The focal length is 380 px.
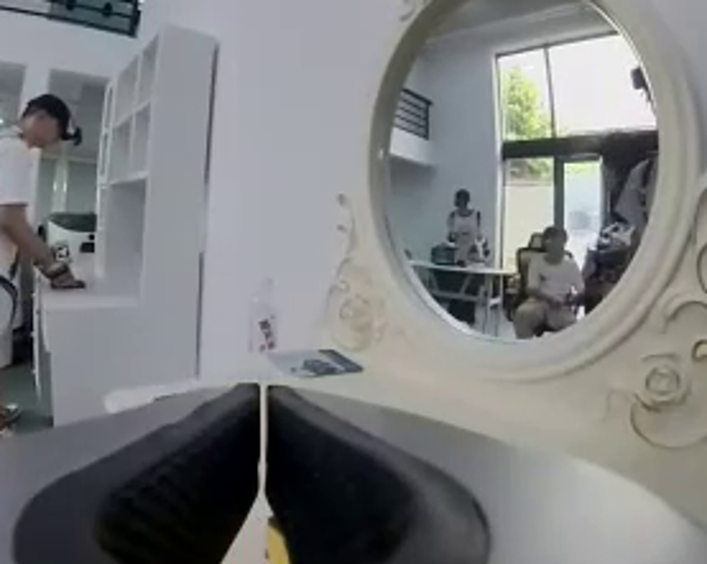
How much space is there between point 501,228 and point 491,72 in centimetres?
25.3

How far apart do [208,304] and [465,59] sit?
1.226 m

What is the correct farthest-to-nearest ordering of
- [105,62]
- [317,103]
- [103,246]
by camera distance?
[105,62] → [103,246] → [317,103]

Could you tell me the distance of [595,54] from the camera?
45.6cm

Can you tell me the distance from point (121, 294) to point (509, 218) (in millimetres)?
1465

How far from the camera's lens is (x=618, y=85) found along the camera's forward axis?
0.445 meters

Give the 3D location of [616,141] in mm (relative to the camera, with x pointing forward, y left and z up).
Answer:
(465, -359, 168)

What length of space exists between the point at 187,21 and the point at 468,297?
200.0 cm

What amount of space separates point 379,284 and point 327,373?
0.180 m

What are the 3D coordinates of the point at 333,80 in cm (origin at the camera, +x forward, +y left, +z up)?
(79.6, 3.3, 45.2)

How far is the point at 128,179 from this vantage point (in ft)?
4.712

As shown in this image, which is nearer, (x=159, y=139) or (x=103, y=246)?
(x=159, y=139)

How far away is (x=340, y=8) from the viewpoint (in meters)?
0.751

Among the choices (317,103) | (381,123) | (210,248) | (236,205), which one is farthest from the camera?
(210,248)

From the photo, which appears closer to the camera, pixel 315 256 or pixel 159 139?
pixel 315 256

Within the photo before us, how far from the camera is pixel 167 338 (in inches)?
56.06

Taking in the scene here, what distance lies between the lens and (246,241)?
1159 mm

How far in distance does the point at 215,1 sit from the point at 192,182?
840 mm

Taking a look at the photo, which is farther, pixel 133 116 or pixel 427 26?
pixel 133 116

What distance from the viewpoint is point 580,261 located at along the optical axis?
1.708 ft

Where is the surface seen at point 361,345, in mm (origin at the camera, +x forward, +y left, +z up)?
(754, -16, -122)

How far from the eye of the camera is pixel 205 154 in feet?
4.591

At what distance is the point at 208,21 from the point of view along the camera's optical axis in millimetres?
1392
